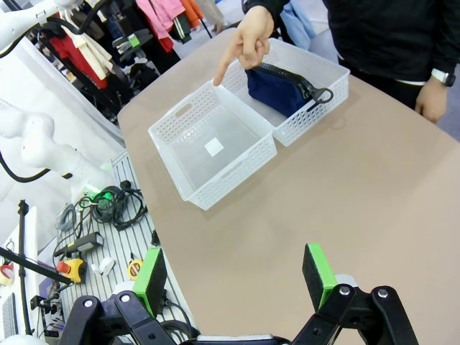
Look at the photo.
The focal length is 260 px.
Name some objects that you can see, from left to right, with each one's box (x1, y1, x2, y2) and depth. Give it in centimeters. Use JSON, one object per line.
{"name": "red garment", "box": [50, 35, 108, 89], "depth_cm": 142.1}
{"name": "cream garment", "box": [60, 10, 113, 80], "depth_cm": 139.7}
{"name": "yellow tape measure", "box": [128, 259, 143, 280], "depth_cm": 65.9}
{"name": "red garment", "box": [146, 15, 174, 52], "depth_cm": 168.2}
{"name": "white plastic basket", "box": [149, 82, 277, 210], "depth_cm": 63.7}
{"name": "white plastic basket", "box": [222, 39, 349, 147], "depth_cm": 55.0}
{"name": "navy blue zipper pouch", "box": [246, 63, 334, 117], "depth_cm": 52.7}

